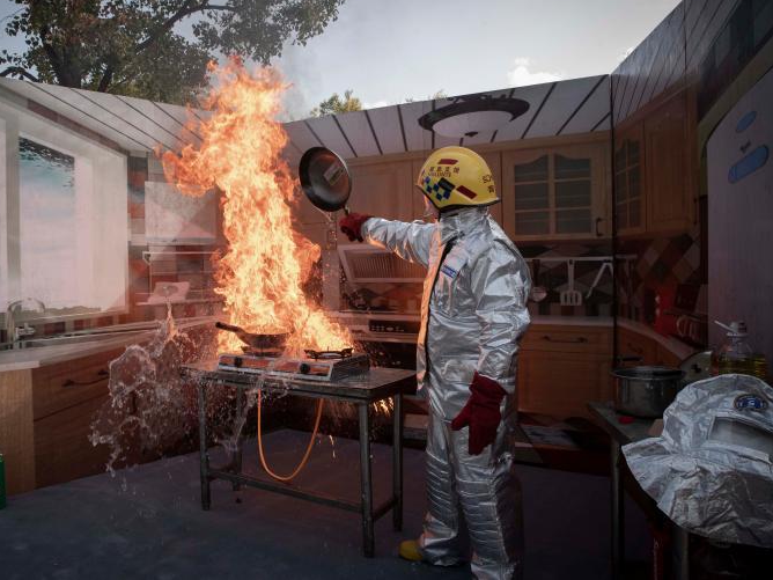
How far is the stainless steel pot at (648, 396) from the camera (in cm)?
258.0
